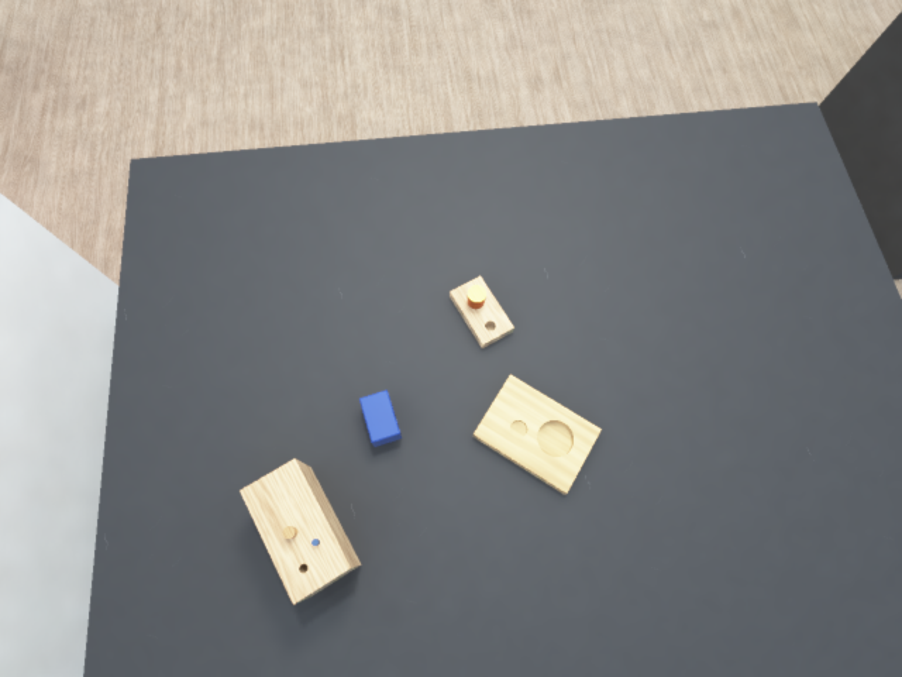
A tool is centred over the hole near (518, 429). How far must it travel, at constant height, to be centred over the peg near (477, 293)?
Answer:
12.5 centimeters.
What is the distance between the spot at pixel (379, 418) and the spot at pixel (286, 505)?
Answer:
10.0 centimeters.
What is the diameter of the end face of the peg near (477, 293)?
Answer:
1.7 centimeters.
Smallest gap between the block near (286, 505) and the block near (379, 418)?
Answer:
5.5 centimeters.
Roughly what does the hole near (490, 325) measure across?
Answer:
1.0 centimeters.
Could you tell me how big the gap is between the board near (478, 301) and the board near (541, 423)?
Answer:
3.6 centimeters.
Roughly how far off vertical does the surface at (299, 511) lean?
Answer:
90°.
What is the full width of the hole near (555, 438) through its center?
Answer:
3.2 centimeters.
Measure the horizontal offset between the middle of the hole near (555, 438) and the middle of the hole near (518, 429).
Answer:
3.2 centimeters.
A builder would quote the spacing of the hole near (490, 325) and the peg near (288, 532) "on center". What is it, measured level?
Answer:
23.7 centimeters.
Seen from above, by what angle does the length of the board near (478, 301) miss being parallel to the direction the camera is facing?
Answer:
33°.
